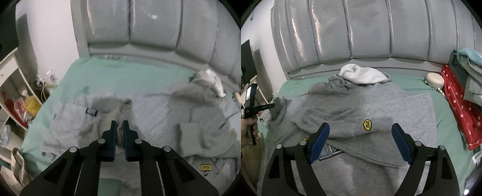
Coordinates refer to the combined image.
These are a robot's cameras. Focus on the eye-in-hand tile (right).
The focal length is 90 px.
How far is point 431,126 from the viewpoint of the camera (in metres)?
0.178

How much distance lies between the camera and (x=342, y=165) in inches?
6.32

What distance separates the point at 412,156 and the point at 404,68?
1.258 ft

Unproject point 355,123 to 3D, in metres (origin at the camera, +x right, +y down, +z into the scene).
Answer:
(-0.014, 0.059, 0.220)

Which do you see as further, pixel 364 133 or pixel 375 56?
pixel 375 56

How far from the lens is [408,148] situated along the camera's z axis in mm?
65

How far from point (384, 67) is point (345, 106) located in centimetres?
24.1

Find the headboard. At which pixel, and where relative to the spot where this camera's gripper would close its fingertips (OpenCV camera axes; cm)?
[346, 37], offset (-6.1, -28.6, 18.4)

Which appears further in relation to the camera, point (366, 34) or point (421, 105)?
point (366, 34)

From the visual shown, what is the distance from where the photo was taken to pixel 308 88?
1.356 feet

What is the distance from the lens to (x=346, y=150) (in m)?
0.184

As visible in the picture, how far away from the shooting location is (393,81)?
0.361 m

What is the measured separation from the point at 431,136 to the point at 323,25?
534mm

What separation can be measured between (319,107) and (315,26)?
14.43 inches

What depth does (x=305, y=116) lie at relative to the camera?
0.288 m

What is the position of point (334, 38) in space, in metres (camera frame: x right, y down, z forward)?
(-0.114, -0.260, 0.318)

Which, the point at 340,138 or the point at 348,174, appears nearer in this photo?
the point at 348,174

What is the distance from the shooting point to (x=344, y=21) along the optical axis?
265 mm
